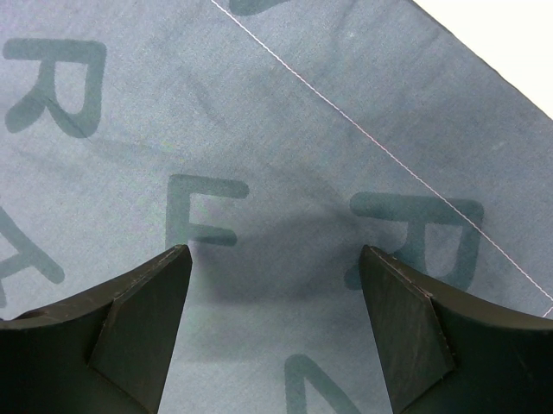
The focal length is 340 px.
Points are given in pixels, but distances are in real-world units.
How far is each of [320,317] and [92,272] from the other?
115 millimetres

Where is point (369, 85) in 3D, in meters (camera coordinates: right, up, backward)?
(0.039, 0.049, -0.139)

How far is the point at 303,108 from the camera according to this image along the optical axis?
144mm

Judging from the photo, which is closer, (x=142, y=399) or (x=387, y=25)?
(x=142, y=399)

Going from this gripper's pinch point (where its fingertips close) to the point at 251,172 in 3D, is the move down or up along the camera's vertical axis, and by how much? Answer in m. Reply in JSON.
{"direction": "up", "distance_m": 0.035}

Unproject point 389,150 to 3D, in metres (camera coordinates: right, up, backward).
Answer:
(0.048, 0.023, -0.141)

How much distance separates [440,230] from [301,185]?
2.40 inches

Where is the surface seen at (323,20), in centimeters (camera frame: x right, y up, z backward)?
(2.1, 7.6, -13.8)

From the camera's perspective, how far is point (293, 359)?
15.9 cm

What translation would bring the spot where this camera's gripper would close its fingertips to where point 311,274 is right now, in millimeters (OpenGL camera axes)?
(17, -10, -3)

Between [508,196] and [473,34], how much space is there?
6.5 centimetres

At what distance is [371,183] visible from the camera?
14.3 cm

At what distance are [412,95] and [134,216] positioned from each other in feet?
0.443

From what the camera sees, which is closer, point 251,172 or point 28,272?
point 251,172

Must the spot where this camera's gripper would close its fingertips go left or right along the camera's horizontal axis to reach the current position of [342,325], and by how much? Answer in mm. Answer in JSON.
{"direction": "right", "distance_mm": 31}

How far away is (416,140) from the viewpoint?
0.138m

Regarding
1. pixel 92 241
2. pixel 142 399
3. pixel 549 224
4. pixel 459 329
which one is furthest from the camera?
pixel 92 241

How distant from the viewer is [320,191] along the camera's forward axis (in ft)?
0.482

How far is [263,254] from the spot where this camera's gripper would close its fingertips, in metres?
0.007

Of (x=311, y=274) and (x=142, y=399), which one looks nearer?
(x=142, y=399)

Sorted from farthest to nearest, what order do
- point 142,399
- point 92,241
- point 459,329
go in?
point 92,241 → point 142,399 → point 459,329

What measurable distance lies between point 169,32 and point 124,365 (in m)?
0.133

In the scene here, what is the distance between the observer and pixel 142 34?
15.1 centimetres

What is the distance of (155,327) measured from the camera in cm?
10.8

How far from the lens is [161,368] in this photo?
0.113 meters

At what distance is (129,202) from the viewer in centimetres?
16.2

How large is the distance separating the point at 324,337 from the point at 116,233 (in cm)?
11.1
